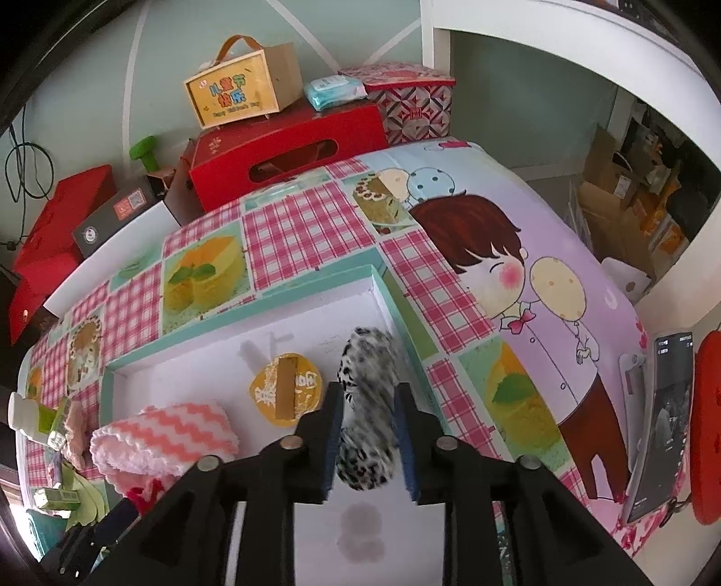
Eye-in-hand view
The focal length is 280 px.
How far does the camera sit from point (x=333, y=162) (cm)?

About 40.6 cm

Could you estimate how far point (x=214, y=184) is from the camera (cm)?

About 35.5 cm

Between point (x=463, y=242) and point (x=378, y=375), which is further from where the shot was taken?

Point (x=463, y=242)

Which is further off, point (x=547, y=447) or point (x=292, y=250)?

Point (x=292, y=250)

Distance from point (x=378, y=375) to point (x=547, y=447) (cm)?

About 13.6 cm

What's the depth to point (x=561, y=211) (cm)?

About 88.8 cm

